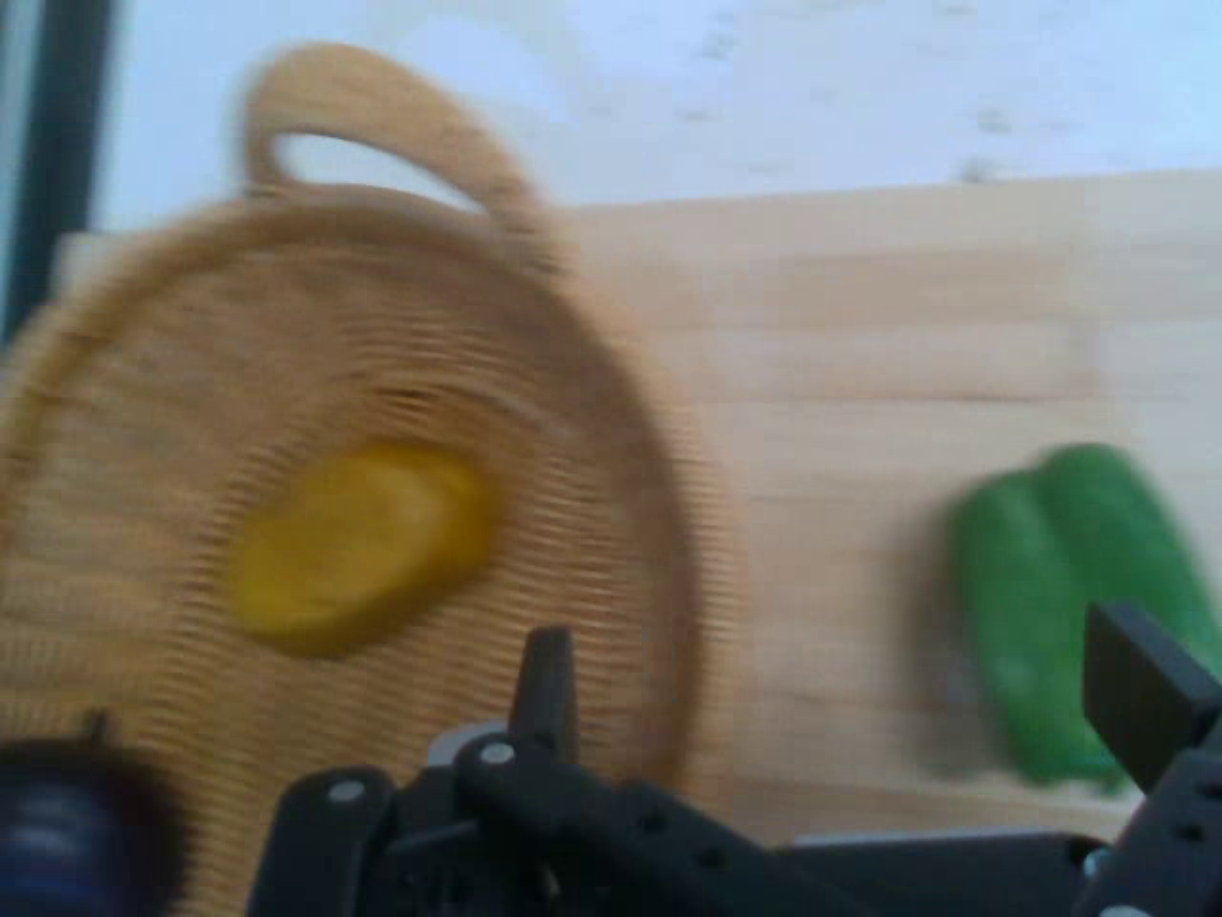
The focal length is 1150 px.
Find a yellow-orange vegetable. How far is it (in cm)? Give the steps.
Location: (361, 543)
Opposite edges: (243, 629), (478, 462)
Apparent span = √((478 − 243)² + (629 − 462)²) = 288 px
Real span ≈ 8.8 cm
Depth = focal length × real span ÷ apparent span = 1150 × 8.8 ÷ 288 = 35.1 cm
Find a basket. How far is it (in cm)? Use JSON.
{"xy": [172, 381], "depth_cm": 40.6}
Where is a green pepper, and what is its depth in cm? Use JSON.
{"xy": [1070, 614], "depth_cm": 28.6}
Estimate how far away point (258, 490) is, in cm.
42.1
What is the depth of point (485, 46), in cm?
43.9
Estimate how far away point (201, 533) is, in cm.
42.1
